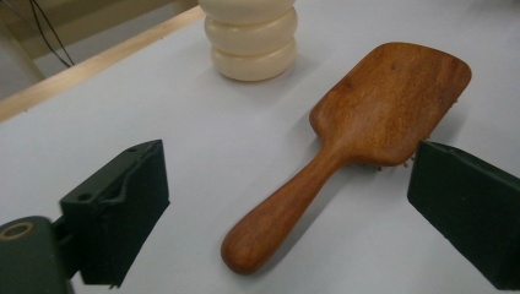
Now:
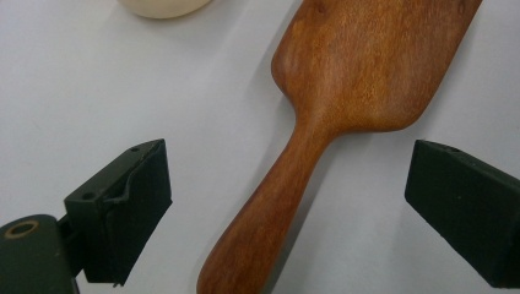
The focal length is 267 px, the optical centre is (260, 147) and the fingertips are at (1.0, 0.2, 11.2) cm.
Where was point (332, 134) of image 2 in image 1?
[344, 158]
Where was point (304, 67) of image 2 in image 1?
[332, 115]
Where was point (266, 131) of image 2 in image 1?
[296, 159]
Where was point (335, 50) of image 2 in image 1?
[354, 109]
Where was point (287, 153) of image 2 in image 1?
[310, 165]
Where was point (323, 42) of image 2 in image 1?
[347, 103]
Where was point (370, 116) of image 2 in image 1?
[372, 151]
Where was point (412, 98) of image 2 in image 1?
[402, 145]
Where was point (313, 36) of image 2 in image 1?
[341, 99]
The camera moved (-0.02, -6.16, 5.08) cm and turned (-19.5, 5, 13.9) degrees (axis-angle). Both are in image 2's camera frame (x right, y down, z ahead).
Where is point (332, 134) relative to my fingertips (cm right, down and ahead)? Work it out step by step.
Match in image 1: (344, 158)
Lens distortion: small
Without the rotation = (344, 158) rotated by (19.5, -5, -13.9) degrees = (312, 47)
Disparity in y = 47 - 134 = -87 px
Pixels from centre = 47 - 147 = -100 px
Depth = (focal length * move down - pixels from centre * move ahead) / disparity = (267 * (-6.16) - (-100) * 5.08) / (-87) = (-1644.72 - (-508)) / (-87) = -1136.72 / (-87) = 13.1 cm
Right of the camera = (x - centre x) * depth / focal length = (332 - 260) * 13.1 / 267 = 3.5 cm
Down from the camera = (y - centre y) * depth / focal length = (134 - 147) * 13.1 / 267 = -0.6 cm
From the fingertips = (right, down, depth) - fingertips = (3.5, -0.6, 13.1) - (1.0, 0.2, 11.2) = (2.5, -0.8, 1.9) cm
Is that point where the fingertips would close? no
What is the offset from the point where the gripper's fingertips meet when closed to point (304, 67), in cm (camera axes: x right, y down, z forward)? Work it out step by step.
Match in image 1: (332, 115)
Lens distortion: small
Without the rotation = (332, 115) rotated by (19.5, -5, -13.9) degrees = (292, 1)
Disparity in y = 1 - 67 = -66 px
Pixels from centre = 1 - 147 = -146 px
Depth = (focal length * move down - pixels from centre * move ahead) / disparity = (267 * (-6.16) - (-146) * 5.08) / (-66) = (-1644.72 - (-741.68)) / (-66) = -903.04 / (-66) = 13.7 cm
Right of the camera = (x - centre x) * depth / focal length = (304 - 260) * 13.7 / 267 = 2.3 cm
Down from the camera = (y - centre y) * depth / focal length = (67 - 147) * 13.7 / 267 = -4.1 cm
From the fingertips = (right, down, depth) - fingertips = (2.3, -4.1, 13.7) - (1.0, 0.2, 11.2) = (1.3, -4.3, 2.5) cm
Is that point where the fingertips would close? no
